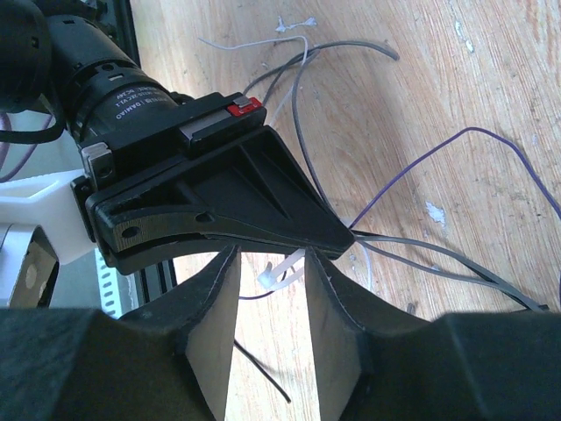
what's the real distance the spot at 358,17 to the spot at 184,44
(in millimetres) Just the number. 198
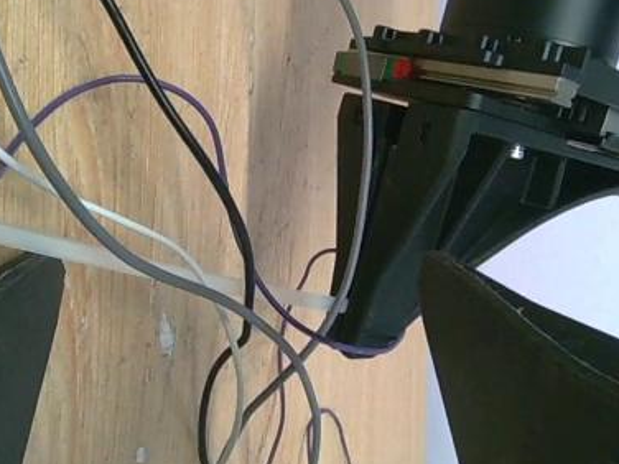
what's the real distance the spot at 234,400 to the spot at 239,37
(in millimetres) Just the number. 141
